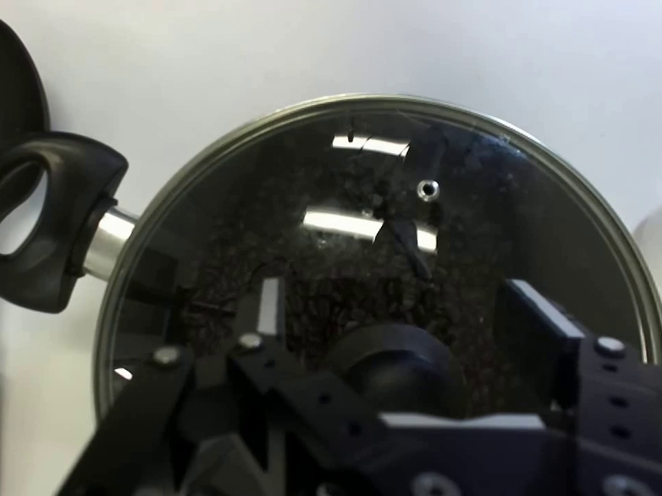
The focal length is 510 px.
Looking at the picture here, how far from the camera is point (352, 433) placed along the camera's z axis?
0.282 ft

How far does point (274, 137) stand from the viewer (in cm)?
22.3

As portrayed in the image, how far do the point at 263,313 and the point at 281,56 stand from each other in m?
0.23

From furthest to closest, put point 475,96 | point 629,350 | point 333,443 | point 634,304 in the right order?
point 475,96 > point 634,304 > point 629,350 > point 333,443

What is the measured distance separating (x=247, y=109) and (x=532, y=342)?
0.24 metres

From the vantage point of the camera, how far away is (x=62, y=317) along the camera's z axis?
1.056 feet

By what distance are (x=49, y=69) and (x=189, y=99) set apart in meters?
0.09

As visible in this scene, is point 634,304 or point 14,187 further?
point 14,187

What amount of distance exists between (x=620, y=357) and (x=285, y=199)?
141 millimetres

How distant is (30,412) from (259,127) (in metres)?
0.26

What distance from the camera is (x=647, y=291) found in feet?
0.71

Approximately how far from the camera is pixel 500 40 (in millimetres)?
331

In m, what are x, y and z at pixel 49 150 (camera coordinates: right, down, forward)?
(-0.124, -0.043, 0.216)

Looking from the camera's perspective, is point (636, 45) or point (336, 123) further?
point (636, 45)

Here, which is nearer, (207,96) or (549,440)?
(549,440)

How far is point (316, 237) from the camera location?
0.22 m

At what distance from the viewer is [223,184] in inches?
8.81

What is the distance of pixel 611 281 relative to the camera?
22.0 cm

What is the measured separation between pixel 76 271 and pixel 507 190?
197mm

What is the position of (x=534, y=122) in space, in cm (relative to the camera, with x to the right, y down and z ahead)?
(13.0, -8.0, 33.5)

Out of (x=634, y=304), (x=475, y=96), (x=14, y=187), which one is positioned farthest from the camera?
(x=475, y=96)

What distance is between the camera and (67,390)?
1.066 feet

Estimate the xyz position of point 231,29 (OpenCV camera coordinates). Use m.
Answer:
(-0.064, -0.139, 0.319)
